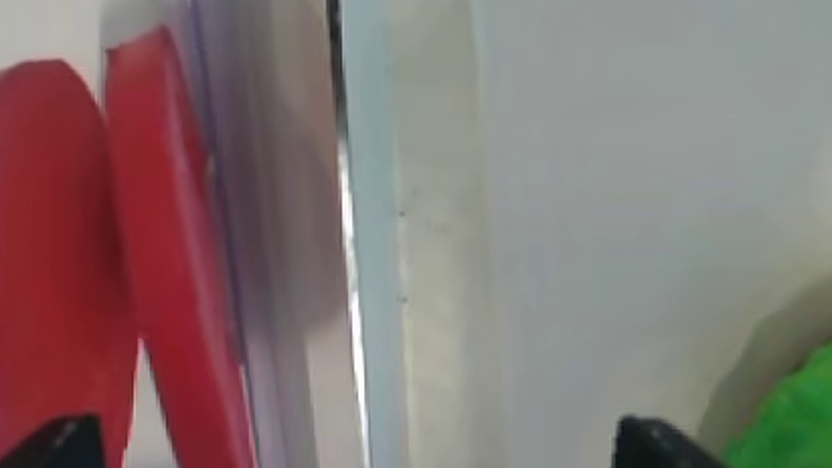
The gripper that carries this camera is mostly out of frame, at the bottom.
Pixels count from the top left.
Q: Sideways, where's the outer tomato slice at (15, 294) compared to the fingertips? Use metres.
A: 0.047 m to the left to line up with the outer tomato slice at (15, 294).
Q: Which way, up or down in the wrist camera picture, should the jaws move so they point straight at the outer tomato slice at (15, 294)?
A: Shift up, then it points at the outer tomato slice at (15, 294).
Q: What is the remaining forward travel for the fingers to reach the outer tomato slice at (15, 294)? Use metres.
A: Roughly 0.023 m ahead of the tips.
